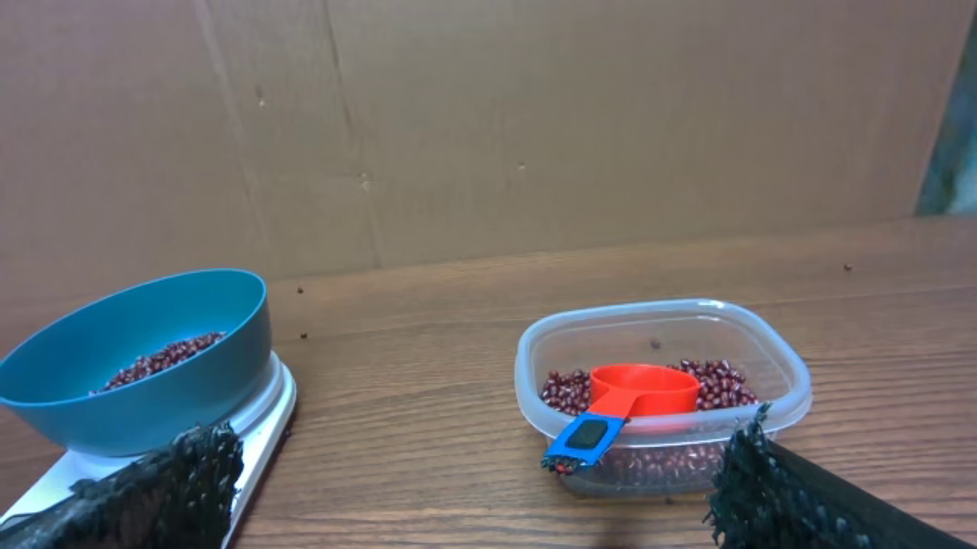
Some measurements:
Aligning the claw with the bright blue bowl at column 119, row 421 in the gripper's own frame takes 0.21 m left and 0.13 m down.
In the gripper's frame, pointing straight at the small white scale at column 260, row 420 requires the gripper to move down.
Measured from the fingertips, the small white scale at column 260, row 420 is 0.32 m away.
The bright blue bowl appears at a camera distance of 0.28 m.
